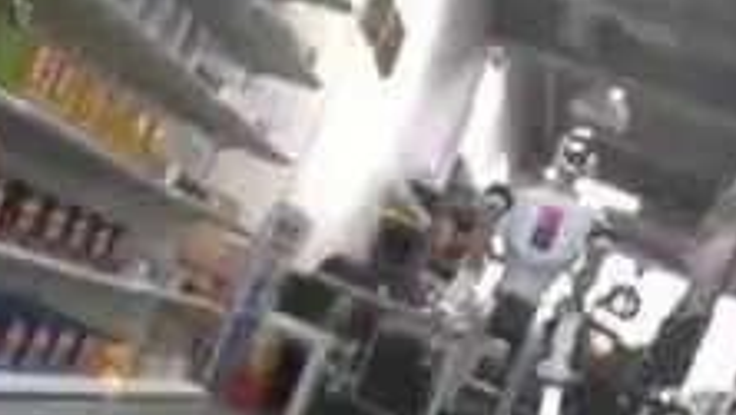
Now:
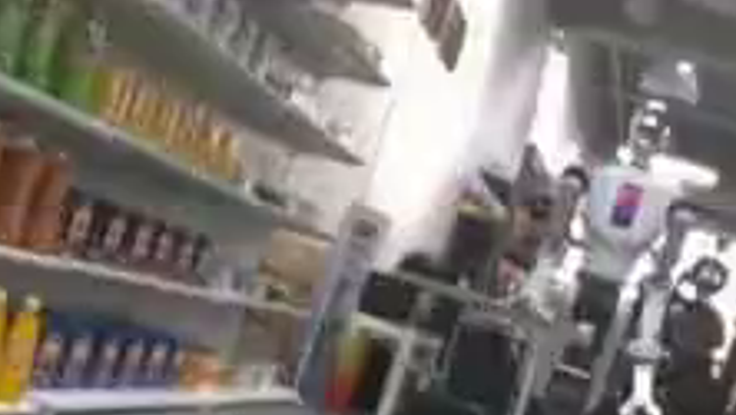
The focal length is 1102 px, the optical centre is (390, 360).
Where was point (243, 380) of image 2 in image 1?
[150, 372]
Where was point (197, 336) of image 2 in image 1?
[106, 325]
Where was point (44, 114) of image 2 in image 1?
out of view
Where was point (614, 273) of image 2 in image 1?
[531, 293]
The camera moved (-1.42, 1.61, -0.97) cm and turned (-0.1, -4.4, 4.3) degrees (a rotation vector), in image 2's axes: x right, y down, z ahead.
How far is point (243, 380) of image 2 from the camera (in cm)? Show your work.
Match in image 1: (150, 372)
Lens distortion: small
With the camera's turn undone = (150, 372) rotated by (0.1, 4.4, -4.3) degrees = (239, 384)
Disparity in x = 239 − 243 = -4 px, too small to triangulate
Depth by eye ≈ 449.1 cm
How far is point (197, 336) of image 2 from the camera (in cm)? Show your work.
Match in image 1: (106, 325)
Lens distortion: small
With the camera's turn undone = (106, 325) rotated by (0.1, 4.4, -4.3) degrees = (193, 342)
Disparity in y = 342 − 336 = 6 px, too small to triangulate
Depth by eye ≈ 391.7 cm
